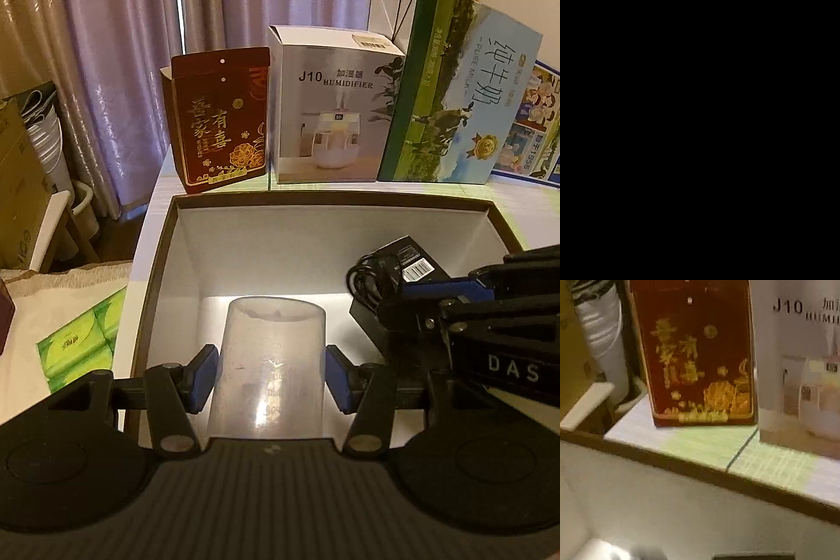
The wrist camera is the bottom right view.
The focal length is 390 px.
Q: For this image, is the point at (708, 336) less than 70 centimetres away from the camera? (yes/no)
A: yes
Q: For this image, is the point at (607, 493) less than 12 centimetres away from the camera? (yes/no)
A: no
Q: For this image, is the point at (814, 509) less than 7.9 centimetres away from the camera? (yes/no)
A: no
Q: For this image, is the point at (827, 299) less than 19 centimetres away from the camera? (yes/no)
A: no
Q: For this image, is the point at (682, 554) less than 10 centimetres away from the camera? (yes/no)
A: no
Q: For this image, is the point at (681, 465) less than 28 centimetres away from the camera? (yes/no)
A: yes
Q: How far into the scene is the point at (577, 458), counting from the camera?
A: Close to 24.8 centimetres.
